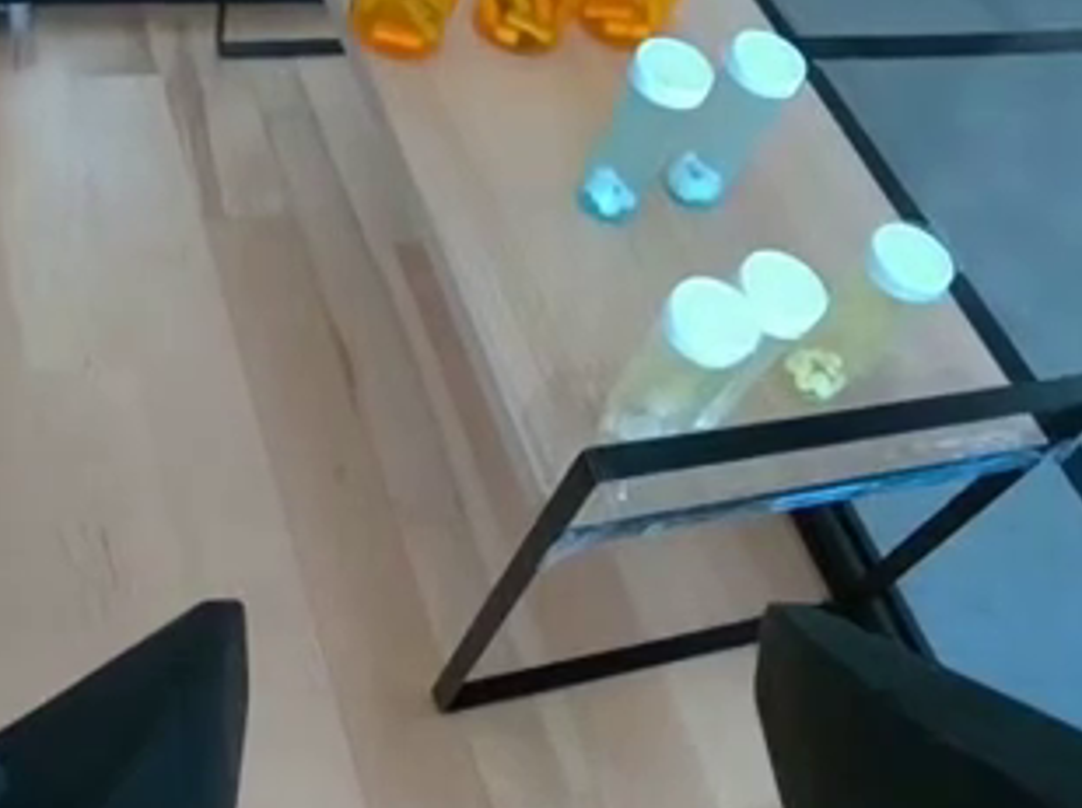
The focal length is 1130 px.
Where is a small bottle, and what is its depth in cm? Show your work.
Pixel: (674, 75)
Edge pixels: (607, 219), (685, 43)
Size in pixels = sqrt((685 - 607)**2 + (219 - 43)**2) = 193 px
Actual size ~ 6.6 cm
Depth = focal length * actual size / size in pixels = 1130 * 6.6 / 193 = 38.6 cm
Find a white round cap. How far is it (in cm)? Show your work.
Pixel: (712, 323)
Edge pixels: (667, 301), (755, 344)
Size in pixels = sqrt((755 - 667)**2 + (344 - 301)**2) = 98 px
Actual size ~ 2.7 cm
Depth = focal length * actual size / size in pixels = 1130 * 2.7 / 98 = 31.1 cm
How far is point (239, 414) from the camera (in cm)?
51.4
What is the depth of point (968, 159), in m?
2.233
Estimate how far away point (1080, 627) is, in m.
1.665
